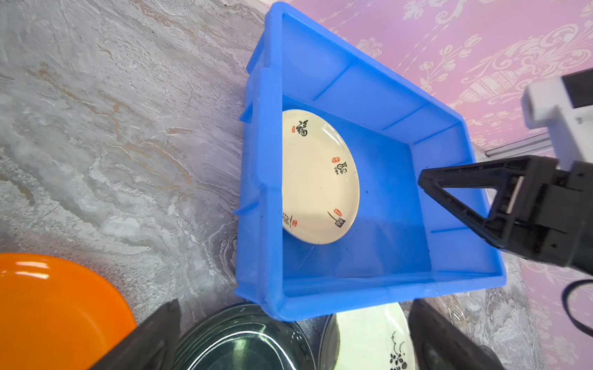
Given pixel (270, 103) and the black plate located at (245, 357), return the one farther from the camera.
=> My answer is the black plate located at (245, 357).
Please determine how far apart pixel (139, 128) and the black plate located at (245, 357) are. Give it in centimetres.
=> It comes to 20.9 centimetres.
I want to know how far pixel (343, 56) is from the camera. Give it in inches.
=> I'd estimate 10.1 inches.
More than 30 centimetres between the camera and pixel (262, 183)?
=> no
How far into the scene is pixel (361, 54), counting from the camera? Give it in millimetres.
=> Somewhere near 263 millimetres.
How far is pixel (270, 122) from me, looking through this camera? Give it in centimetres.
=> About 16.9 centimetres.
